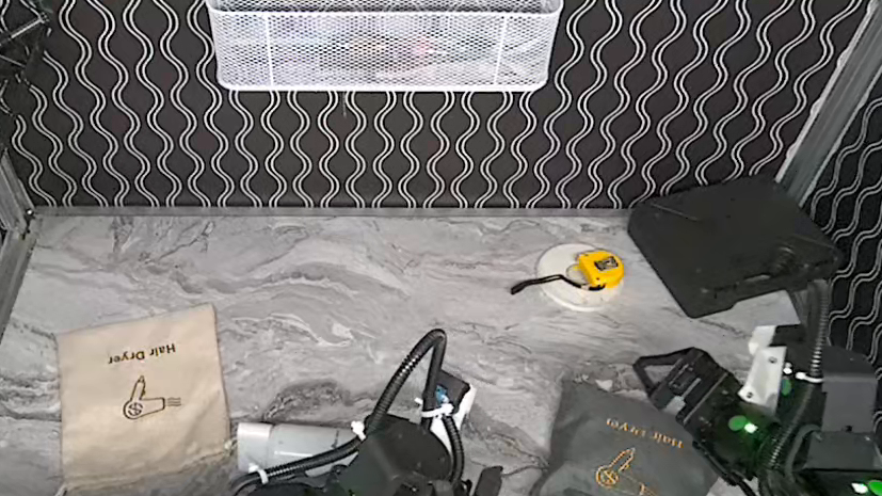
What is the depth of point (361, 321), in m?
1.101
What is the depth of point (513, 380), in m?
1.042
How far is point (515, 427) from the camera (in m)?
1.001
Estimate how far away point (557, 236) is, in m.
1.206
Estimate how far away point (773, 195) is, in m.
1.188
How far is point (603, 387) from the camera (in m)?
1.033
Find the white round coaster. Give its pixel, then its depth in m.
(560, 259), 1.168 m
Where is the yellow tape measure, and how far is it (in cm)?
(603, 269), 112.6 cm
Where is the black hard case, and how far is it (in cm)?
(703, 245), 113.2 cm
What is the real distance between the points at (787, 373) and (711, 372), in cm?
9.5
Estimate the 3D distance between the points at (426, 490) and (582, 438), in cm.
43.5
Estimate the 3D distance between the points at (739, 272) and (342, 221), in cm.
56.7
